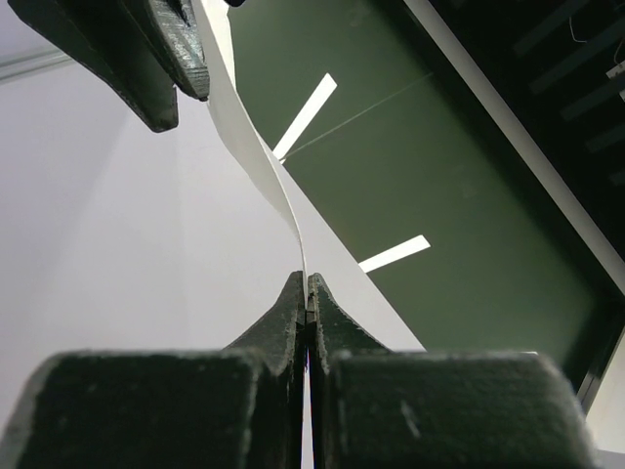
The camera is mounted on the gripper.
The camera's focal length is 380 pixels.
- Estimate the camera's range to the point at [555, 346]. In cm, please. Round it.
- Roughly 129 cm.
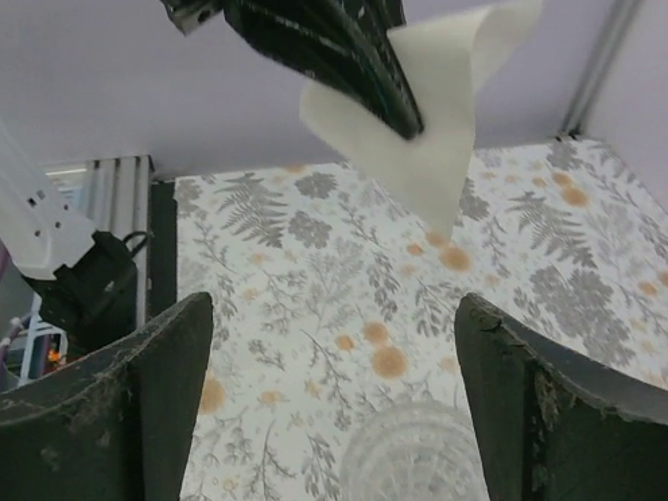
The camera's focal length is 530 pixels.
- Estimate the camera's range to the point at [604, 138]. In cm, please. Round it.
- Roughly 88 cm.
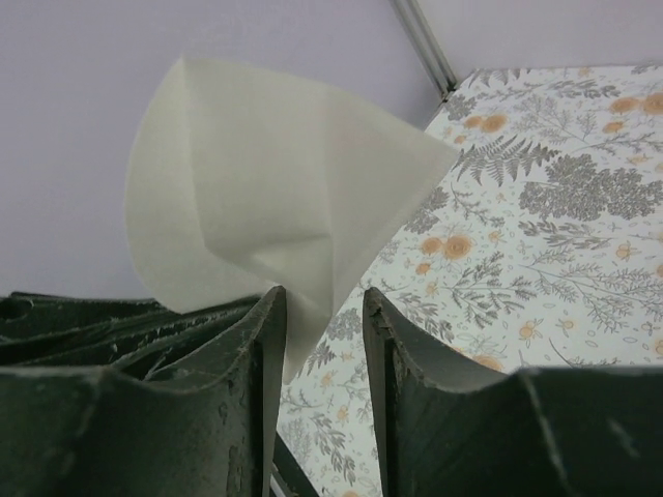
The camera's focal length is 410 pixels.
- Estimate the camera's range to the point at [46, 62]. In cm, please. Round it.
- Roughly 48 cm.
